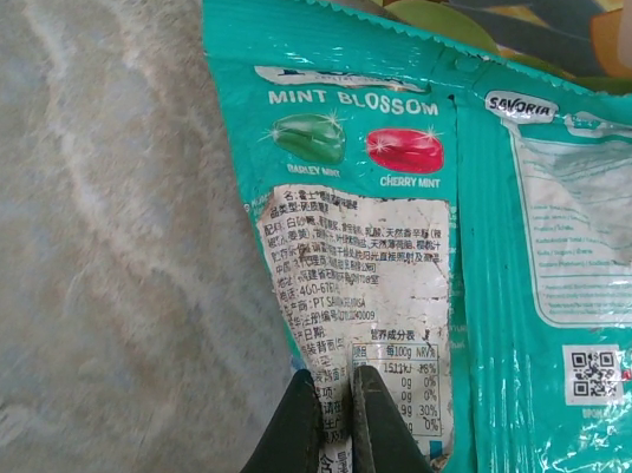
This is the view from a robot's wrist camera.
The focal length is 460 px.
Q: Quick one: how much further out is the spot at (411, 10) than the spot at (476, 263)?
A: around 1.0 in
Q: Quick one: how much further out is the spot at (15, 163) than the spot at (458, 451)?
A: around 1.0 in
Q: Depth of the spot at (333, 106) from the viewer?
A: around 4.0 in
